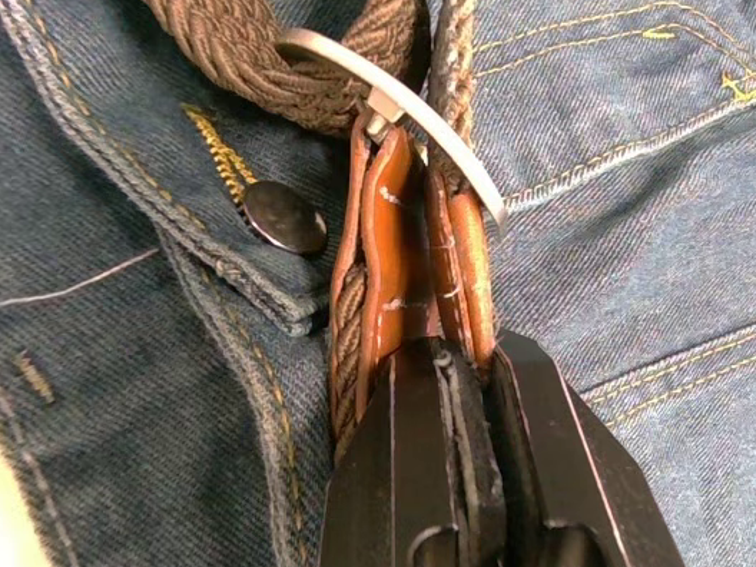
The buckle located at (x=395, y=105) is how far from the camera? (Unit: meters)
0.082 meters.

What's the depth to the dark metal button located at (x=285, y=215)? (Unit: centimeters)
9.4 centimeters.

